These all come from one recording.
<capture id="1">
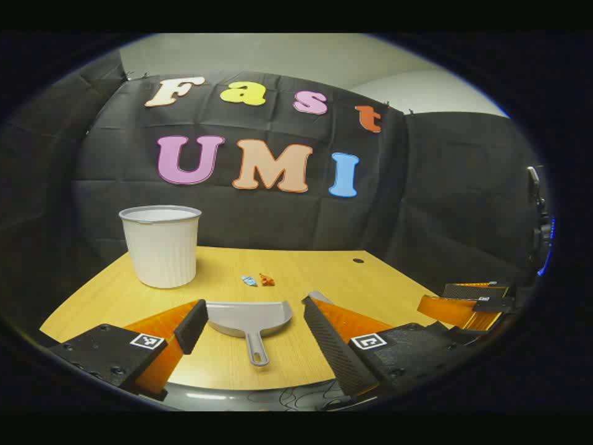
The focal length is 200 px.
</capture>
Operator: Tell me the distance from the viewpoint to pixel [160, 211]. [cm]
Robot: roughly 44.6 cm
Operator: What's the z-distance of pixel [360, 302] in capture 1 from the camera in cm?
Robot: roughly 44.8 cm
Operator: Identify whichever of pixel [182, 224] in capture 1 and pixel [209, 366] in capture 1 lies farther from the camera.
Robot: pixel [182, 224] in capture 1
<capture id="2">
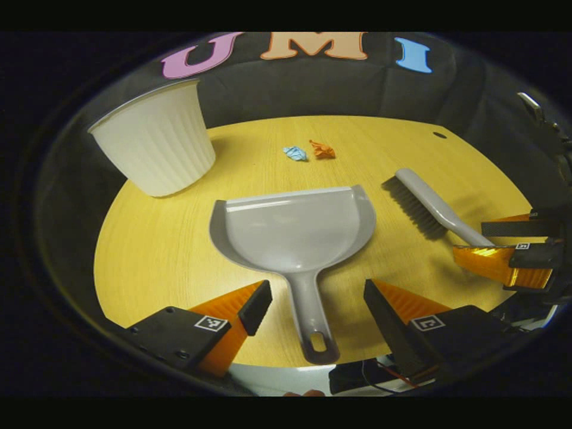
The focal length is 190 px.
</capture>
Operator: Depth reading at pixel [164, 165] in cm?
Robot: roughly 22.4 cm
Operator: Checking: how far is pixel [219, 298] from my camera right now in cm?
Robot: roughly 10.8 cm
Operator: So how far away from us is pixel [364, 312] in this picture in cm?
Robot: roughly 13.4 cm
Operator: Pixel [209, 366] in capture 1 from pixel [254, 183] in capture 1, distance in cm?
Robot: roughly 66.4 cm
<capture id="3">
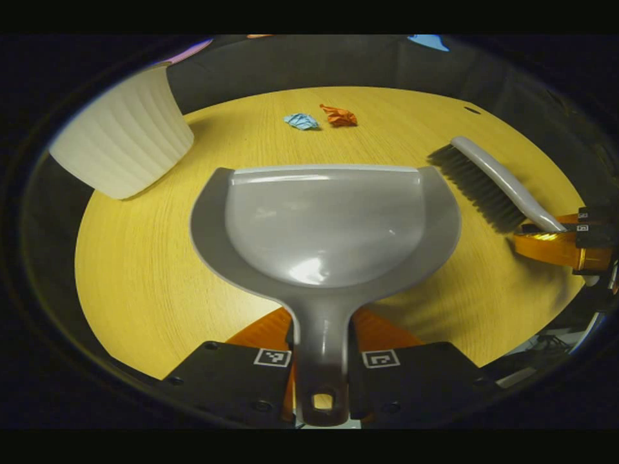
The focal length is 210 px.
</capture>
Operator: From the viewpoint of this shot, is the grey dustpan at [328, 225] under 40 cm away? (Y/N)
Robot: Y
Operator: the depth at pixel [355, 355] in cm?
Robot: roughly 7.1 cm
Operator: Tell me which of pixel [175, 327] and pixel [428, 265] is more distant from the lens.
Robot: pixel [175, 327]
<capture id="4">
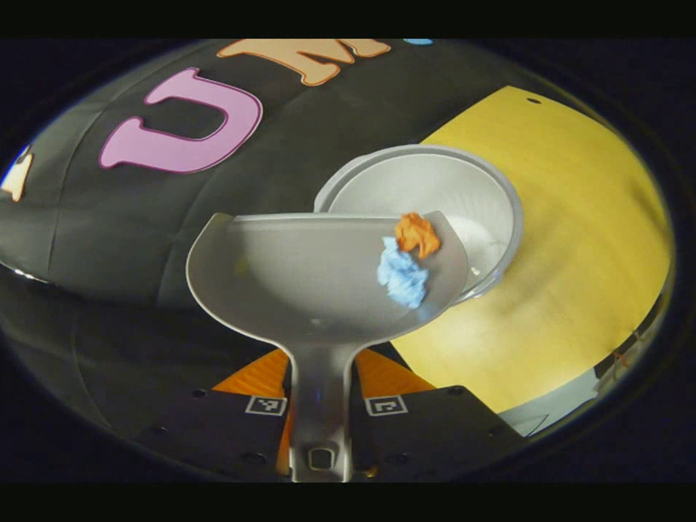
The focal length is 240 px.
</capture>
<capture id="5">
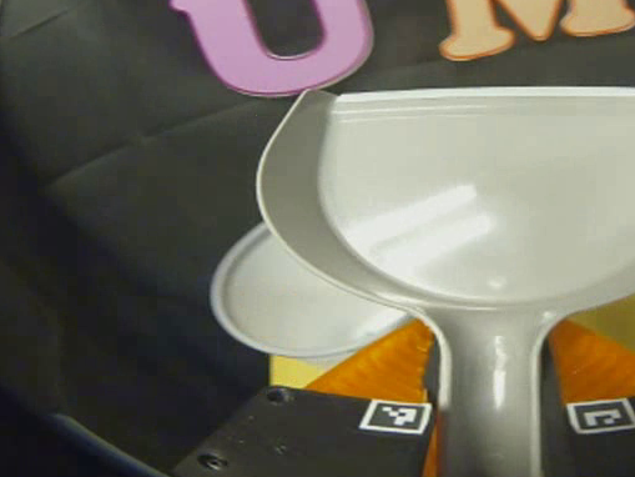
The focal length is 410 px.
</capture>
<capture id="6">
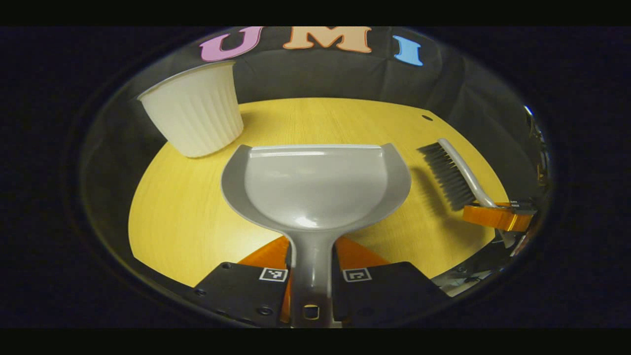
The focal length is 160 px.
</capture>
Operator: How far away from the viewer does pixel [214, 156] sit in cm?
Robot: roughly 22.9 cm
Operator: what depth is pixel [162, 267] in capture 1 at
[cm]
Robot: roughly 33.3 cm
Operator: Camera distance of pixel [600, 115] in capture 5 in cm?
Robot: roughly 12.2 cm
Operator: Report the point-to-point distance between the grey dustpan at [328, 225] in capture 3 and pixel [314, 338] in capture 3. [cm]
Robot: roughly 9.6 cm
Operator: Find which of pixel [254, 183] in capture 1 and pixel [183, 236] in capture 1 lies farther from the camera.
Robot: pixel [254, 183] in capture 1
